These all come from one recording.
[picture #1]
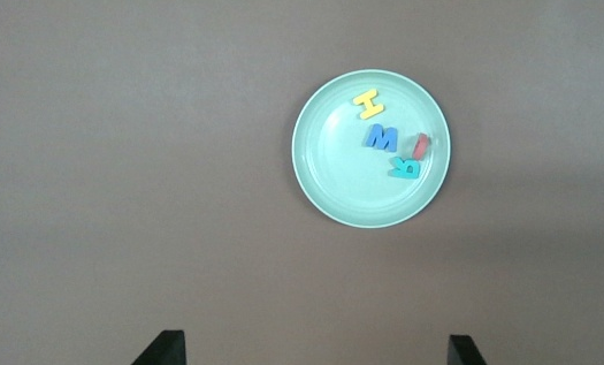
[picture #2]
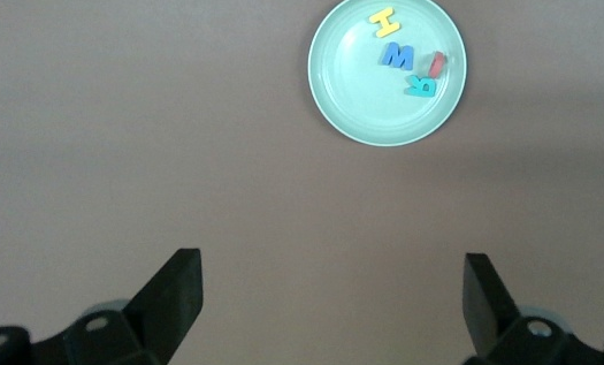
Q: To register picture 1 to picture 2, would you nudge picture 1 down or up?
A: Up.
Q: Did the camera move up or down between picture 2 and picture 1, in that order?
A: Up.
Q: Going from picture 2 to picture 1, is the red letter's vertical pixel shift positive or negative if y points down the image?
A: Positive.
